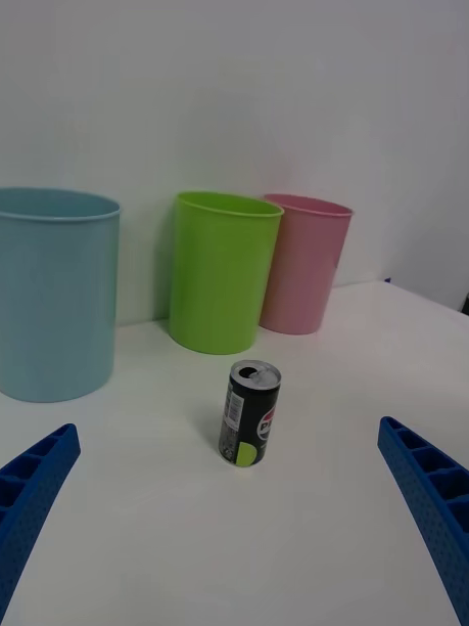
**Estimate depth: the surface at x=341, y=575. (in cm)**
about 32.4 cm

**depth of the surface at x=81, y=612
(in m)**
about 0.276 m

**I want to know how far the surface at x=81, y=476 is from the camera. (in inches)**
about 15.3 in

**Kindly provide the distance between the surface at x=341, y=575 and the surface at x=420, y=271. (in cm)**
about 104.6 cm

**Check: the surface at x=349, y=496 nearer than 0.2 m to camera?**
no

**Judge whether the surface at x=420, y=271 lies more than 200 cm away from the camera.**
no

